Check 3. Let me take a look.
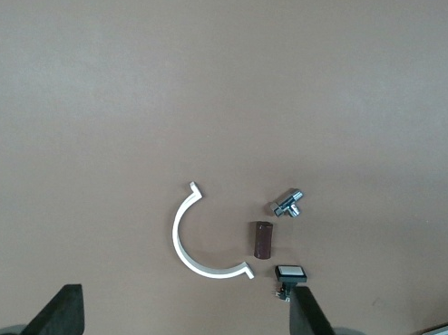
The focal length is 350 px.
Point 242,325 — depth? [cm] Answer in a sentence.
From the viewpoint of this photo, point 242,325 is 65.5 cm away.
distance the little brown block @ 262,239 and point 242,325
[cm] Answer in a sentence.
The distance of the little brown block @ 262,239 from point 242,325 is about 18.1 cm.
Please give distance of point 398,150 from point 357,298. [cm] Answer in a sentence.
The estimated distance from point 357,298 to point 398,150 is 28.3 cm.
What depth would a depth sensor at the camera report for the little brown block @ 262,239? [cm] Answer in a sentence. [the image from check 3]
The estimated depth of the little brown block @ 262,239 from the camera is 61.0 cm.
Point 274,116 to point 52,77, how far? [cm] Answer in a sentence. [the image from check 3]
distance from point 274,116 to point 52,77 is roughly 37.8 cm
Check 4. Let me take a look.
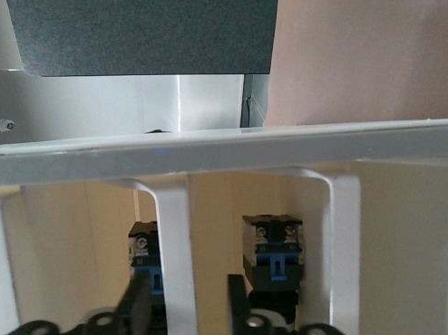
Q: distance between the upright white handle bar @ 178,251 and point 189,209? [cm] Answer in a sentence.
The estimated distance from point 189,209 to the upright white handle bar @ 178,251 is 1.6 cm.
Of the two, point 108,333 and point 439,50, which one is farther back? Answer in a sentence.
Of point 108,333 and point 439,50, the one sitting further away is point 439,50.
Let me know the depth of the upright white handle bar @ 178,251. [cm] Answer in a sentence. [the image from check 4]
Along the camera's viewing axis, the upright white handle bar @ 178,251 is 13.1 cm out.
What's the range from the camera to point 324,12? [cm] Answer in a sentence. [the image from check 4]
Point 324,12 sits 37.7 cm from the camera.
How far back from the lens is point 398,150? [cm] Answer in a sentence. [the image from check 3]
Relative to the camera, point 398,150 sits at a depth of 62.8 cm.
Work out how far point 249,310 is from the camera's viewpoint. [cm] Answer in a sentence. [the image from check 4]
Relative to the camera, point 249,310 sits at a depth of 12.9 cm.
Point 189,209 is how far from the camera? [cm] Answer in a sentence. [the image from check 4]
The distance between the lens and point 189,209 is 13.1 cm.
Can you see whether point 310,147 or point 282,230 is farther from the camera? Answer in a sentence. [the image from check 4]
Of point 310,147 and point 282,230, the camera is farther from point 282,230.
